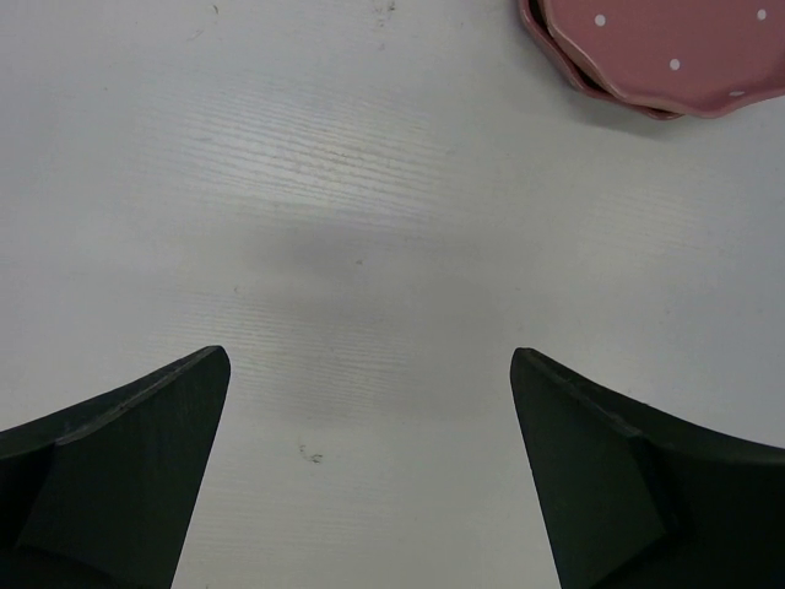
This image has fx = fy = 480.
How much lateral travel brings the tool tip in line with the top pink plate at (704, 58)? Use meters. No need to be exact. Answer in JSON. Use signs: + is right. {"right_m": 0.18}
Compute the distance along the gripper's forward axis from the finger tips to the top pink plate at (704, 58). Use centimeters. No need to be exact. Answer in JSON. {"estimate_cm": 19}
